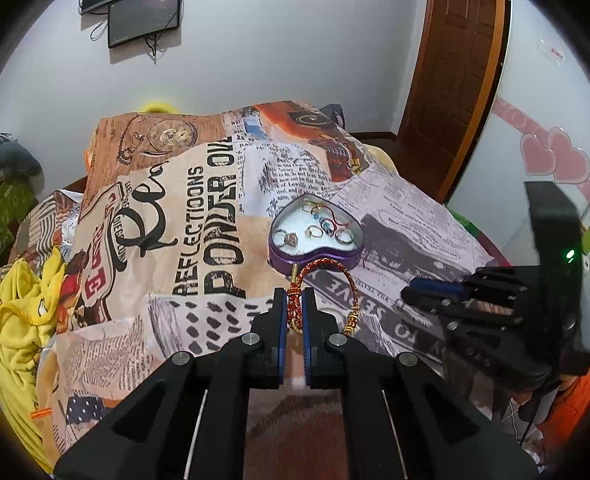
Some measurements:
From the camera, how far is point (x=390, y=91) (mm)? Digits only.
1620
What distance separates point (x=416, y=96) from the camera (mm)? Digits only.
1544
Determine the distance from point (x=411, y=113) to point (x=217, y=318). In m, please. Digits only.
2.256
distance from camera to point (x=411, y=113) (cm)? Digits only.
168.0
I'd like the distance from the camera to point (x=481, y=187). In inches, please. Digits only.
34.7
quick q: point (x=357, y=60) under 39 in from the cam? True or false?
false
